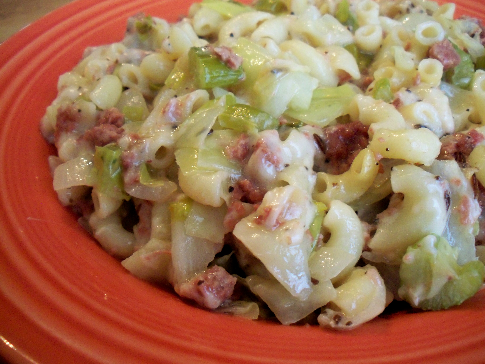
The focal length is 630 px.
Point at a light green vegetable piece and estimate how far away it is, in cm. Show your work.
Location: (325, 105)
Opposite edges: (295, 118), (354, 91)
Size in the image = sqrt((354 - 295)^2 + (118 - 91)^2) = 65 px
Real size: about 2.3 cm
Distance from the camera = focal length * real size / size in the image = 630 * 2.3 / 65 = 22.3 cm
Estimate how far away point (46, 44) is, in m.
0.27
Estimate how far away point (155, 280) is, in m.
0.20
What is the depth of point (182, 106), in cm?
21.3
